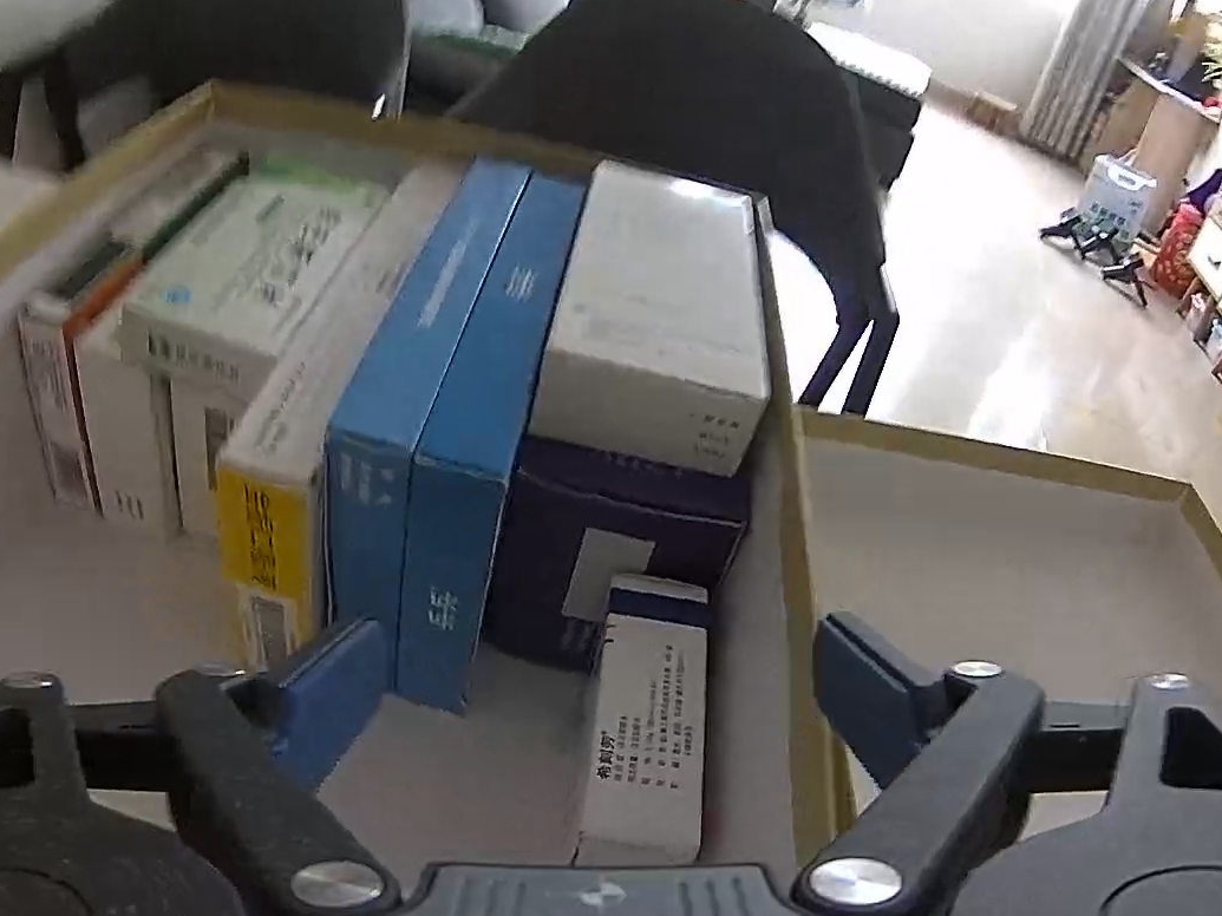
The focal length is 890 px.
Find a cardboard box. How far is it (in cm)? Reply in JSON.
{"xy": [659, 345], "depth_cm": 25.3}
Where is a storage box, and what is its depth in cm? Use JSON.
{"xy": [587, 516], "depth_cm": 24.9}
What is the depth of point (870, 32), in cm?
401.0
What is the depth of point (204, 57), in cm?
102.4
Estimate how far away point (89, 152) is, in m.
1.052
